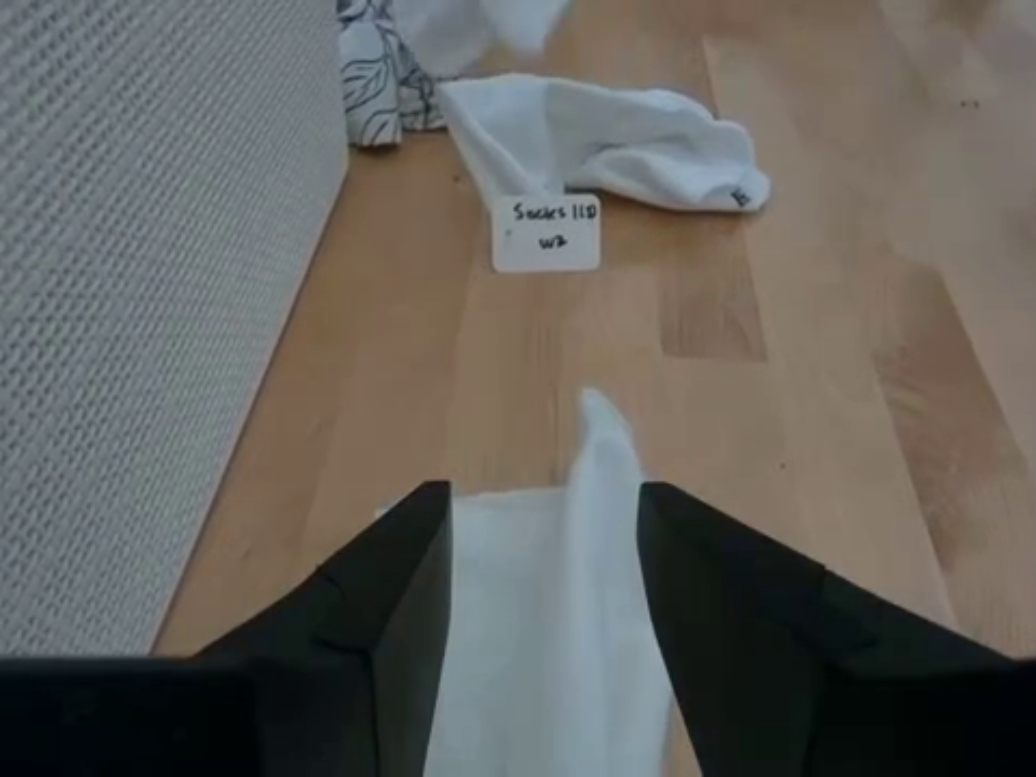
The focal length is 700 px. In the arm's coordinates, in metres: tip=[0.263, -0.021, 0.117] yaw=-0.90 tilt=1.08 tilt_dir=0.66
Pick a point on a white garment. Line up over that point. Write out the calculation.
White garment: pixel (544, 629)
Spot straight below the gripper: (522, 718)
Error right in the picture: about 0.008 m
Error up in the picture: about 0.027 m
Picture right, in the arm's axes = (cos(yaw), sin(yaw)) = (cos(-0.90), sin(-0.90)) = (0.622, -0.783)
Picture up, in the arm's axes = (-sin(yaw), cos(yaw)) = (0.783, 0.622)
Move = error right * picture right + error up * picture up = 0.008 * (0.622, -0.783) + 0.027 * (0.783, 0.622) = (0.026, 0.011) m
New position = tip + move = (0.263, -0.021) + (0.026, 0.011) = (0.289, -0.010) m
Distance to move = sqrt(0.026^2 + 0.011^2) = 0.028 m
Already lined up (within 0.02 m)? 0.028 >= 0.02, so no
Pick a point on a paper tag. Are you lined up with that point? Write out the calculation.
Paper tag: pixel (549, 232)
Spot straight below the gripper: (522, 718)
Error right in the picture: about 0.020 m
Error up in the picture: about 0.210 m
Picture right, in the arm's axes = (cos(yaw), sin(yaw)) = (cos(-0.90), sin(-0.90)) = (0.622, -0.783)
Picture up, in the arm's axes = (-sin(yaw), cos(yaw)) = (0.783, 0.622)
Move = error right * picture right + error up * picture up = 0.020 * (0.622, -0.783) + 0.210 * (0.783, 0.622) = (0.177, 0.115) m
New position = tip + move = (0.263, -0.021) + (0.177, 0.115) = (0.440, 0.094) m
Distance to move = sqrt(0.177^2 + 0.115^2) = 0.211 m
Lined up (within 0.02 m)? 0.211 >= 0.02, so no
